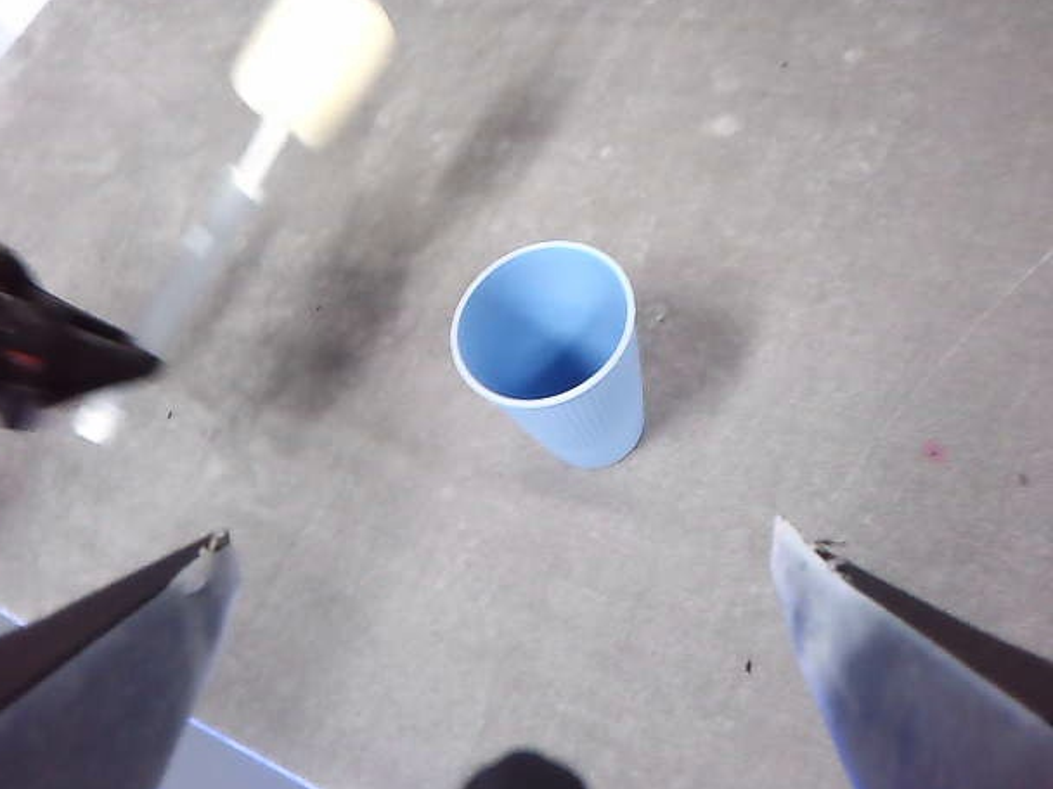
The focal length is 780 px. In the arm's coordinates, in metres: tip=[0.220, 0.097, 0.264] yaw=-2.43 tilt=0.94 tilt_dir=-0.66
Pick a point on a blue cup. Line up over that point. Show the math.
Blue cup: pixel (546, 319)
Going straight down, the gripper lands at: (659, 751)
Gap right in the image ≈ -0.032 m
Gap up in the image ≈ 0.191 m
Image right, in the arm's axes = (cos(yaw), sin(yaw)) = (cos(-2.43), sin(-2.43)) = (-0.757, -0.653)
Image up, in the arm's axes = (-sin(yaw), cos(yaw)) = (0.653, -0.757)
Move = gap right · image right + gap up · image up = -0.032 · (-0.757, -0.653) + 0.191 · (0.653, -0.757) = (0.149, -0.124) m
Target = tip + move = (0.220, 0.097) + (0.149, -0.124) = (0.369, -0.027) m
Length of the move = √(0.149² + (-0.124)²) = 0.194 m
Lined up before moving (within 0.02 m)? 0.194 ≥ 0.02, so no
